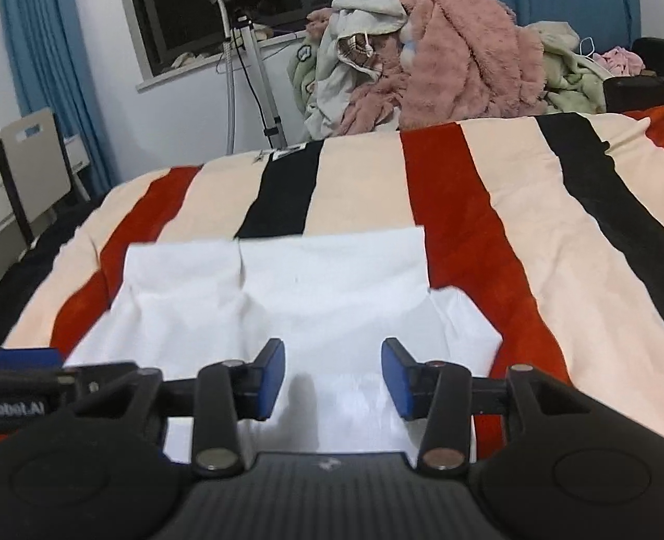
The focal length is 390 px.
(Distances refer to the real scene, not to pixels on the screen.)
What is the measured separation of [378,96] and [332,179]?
2.394ft

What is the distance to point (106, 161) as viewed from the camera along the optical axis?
1.648 m

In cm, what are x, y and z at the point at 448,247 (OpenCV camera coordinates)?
(10.1, -1.9, 32.6)

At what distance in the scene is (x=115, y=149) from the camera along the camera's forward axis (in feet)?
5.447

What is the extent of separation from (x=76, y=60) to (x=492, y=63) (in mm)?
1772

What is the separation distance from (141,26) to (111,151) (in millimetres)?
644

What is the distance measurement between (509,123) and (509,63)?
582 mm

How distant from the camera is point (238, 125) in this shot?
145.5 centimetres

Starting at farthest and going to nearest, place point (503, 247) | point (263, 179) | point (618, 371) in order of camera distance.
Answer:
point (263, 179)
point (503, 247)
point (618, 371)

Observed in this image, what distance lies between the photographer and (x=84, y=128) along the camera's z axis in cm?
149.6

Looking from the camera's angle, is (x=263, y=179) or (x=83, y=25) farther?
(x=83, y=25)

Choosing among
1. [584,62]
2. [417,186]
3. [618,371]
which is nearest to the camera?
[618,371]

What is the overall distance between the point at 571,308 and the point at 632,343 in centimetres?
5.8

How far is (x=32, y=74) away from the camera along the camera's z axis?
1.281 meters

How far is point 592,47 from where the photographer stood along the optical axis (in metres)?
1.061

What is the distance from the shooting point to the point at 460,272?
0.297 metres

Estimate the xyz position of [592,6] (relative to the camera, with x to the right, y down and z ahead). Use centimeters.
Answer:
(117.2, -116.3, 112.8)

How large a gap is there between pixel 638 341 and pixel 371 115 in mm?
992

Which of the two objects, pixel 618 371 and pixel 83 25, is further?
pixel 83 25

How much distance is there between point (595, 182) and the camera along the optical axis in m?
0.371

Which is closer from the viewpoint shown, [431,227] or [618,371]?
[618,371]

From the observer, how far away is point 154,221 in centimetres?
47.8

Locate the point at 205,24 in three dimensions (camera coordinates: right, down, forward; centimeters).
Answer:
(-58.5, -112.3, 145.9)
